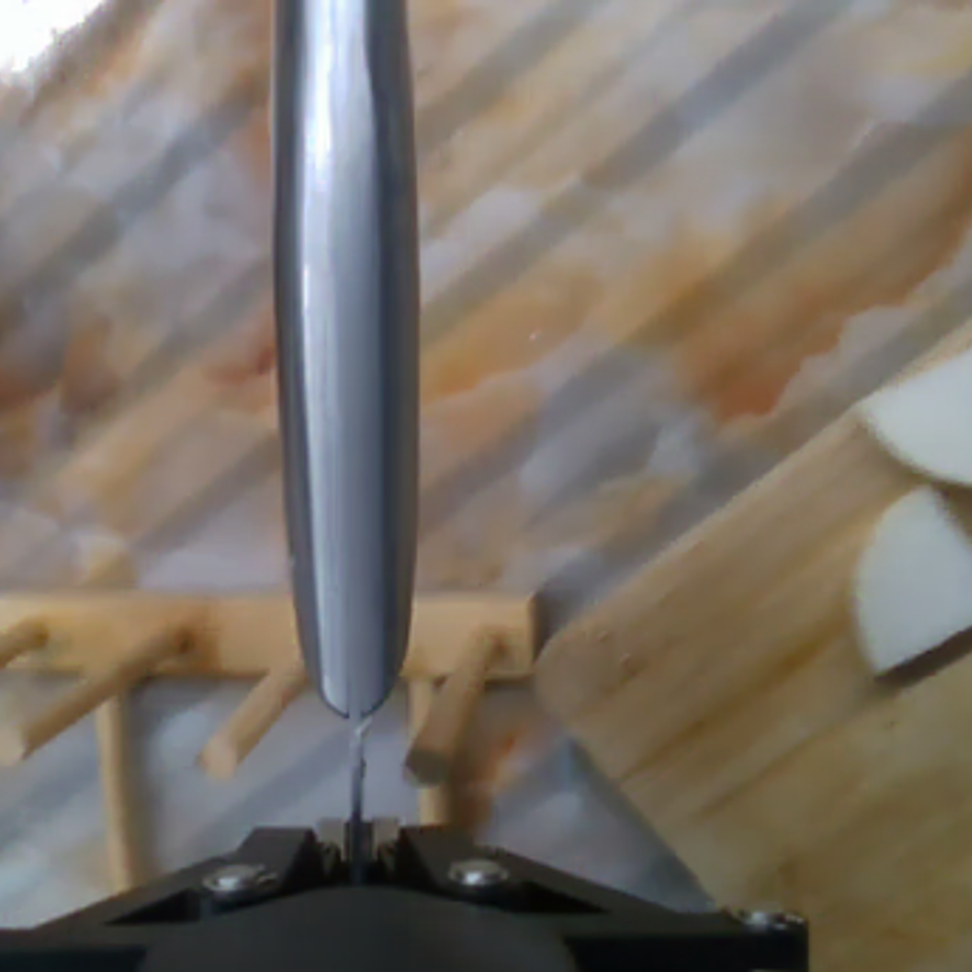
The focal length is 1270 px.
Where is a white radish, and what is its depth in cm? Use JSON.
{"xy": [931, 593], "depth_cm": 29.5}
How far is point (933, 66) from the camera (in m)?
0.31
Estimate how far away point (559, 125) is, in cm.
33.0
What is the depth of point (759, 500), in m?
0.32
